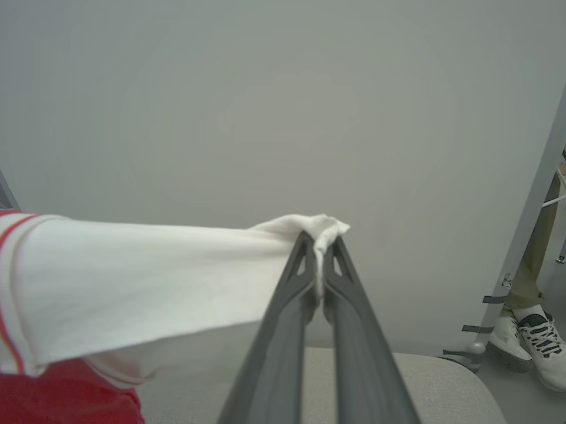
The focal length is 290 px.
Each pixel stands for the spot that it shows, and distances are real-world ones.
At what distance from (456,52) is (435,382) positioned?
20.26 inches

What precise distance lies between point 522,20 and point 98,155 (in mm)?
790

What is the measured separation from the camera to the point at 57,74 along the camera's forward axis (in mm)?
580

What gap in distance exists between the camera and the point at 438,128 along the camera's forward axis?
0.45 meters

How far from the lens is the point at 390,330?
679mm

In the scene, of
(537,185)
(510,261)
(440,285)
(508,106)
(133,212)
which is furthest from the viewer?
(133,212)

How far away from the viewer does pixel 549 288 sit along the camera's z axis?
1.10 metres

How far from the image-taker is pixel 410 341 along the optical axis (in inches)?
26.85

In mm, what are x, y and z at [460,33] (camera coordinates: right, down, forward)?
(249, -252, 377)

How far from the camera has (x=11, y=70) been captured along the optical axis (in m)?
0.60

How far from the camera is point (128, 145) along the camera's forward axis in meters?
0.62

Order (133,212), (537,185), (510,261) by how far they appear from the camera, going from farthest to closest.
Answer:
(133,212), (510,261), (537,185)

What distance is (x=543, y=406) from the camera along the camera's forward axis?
2.234 ft

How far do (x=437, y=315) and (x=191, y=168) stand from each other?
0.62 metres

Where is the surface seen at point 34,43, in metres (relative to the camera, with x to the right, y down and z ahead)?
(-0.467, -0.317, 0.560)

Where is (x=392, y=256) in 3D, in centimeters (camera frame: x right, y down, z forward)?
(22.8, 9.3, 58.2)

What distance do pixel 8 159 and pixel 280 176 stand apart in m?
0.68

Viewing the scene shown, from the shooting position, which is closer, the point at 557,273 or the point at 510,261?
the point at 510,261

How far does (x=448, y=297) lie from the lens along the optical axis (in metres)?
0.60

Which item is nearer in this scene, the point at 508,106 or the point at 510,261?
the point at 508,106

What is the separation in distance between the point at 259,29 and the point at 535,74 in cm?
41.4

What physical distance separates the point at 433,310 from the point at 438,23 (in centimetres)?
55.7

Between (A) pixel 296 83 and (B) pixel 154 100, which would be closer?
(A) pixel 296 83
